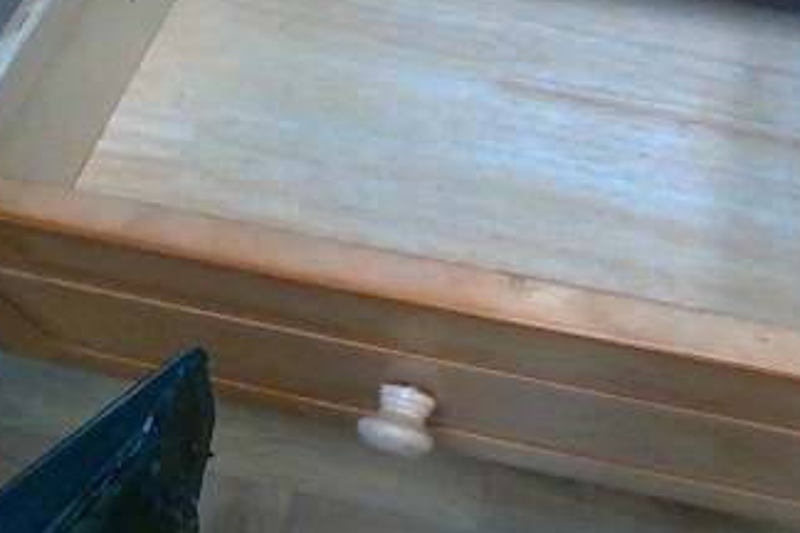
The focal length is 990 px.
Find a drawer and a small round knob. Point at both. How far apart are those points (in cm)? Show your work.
Drawer: at (100, 20), depth ~ 39.2 cm
Small round knob: at (396, 418), depth ~ 30.3 cm
Offset in the image plane ~ 18.7 cm
Depth offset = 39.2 - 30.3 = 8.9 cm
Straight-line distance = sqrt(offset in the image plane**2 + depth offset**2) = sqrt(18.7**2 + 8.9**2) = 20.7 cm
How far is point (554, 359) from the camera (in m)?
0.26
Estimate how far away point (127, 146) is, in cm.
40.9
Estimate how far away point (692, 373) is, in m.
0.25
